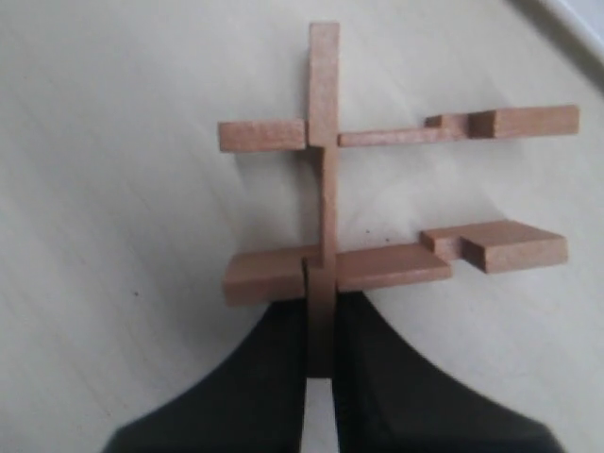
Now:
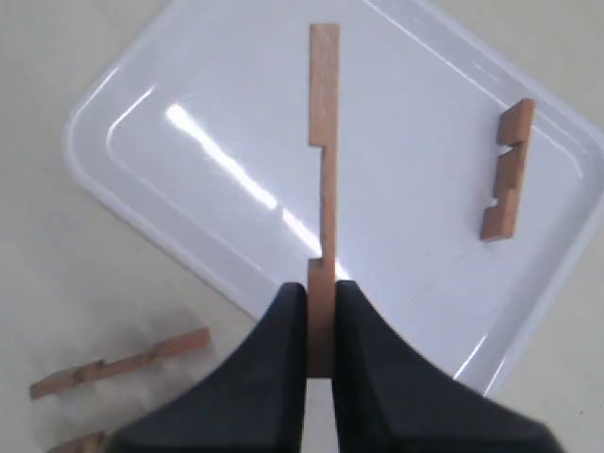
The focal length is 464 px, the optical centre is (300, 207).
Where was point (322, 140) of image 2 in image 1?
moved
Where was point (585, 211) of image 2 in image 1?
out of view
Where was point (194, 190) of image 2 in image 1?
out of view
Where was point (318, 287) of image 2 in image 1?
moved
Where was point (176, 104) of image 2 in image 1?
out of view
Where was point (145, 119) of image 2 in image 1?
out of view
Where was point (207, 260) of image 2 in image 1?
out of view
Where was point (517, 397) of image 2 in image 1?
out of view
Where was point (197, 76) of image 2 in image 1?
out of view
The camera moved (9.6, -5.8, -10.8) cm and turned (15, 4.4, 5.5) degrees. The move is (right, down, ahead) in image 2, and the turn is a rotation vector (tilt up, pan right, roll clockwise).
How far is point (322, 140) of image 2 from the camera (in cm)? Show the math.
In image 1: it moved, so can't triangulate
Depth by eye ≈ 10.1 cm
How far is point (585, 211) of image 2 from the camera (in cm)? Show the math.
In image 1: out of view, so can't triangulate
Depth by eye ≈ 27.7 cm
